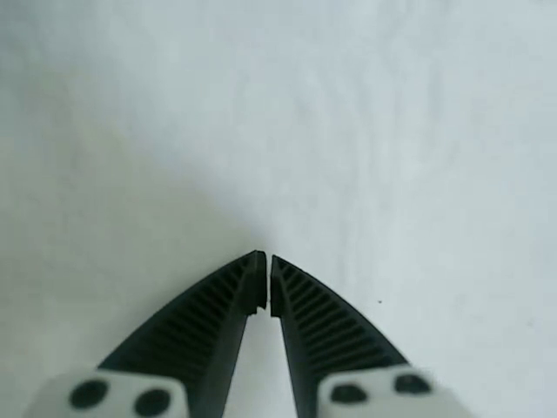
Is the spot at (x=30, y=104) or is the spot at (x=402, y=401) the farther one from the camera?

the spot at (x=30, y=104)

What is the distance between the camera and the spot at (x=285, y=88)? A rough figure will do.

12 cm

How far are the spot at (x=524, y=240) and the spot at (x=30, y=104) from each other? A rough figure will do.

16 cm

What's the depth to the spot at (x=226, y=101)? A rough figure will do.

12 cm

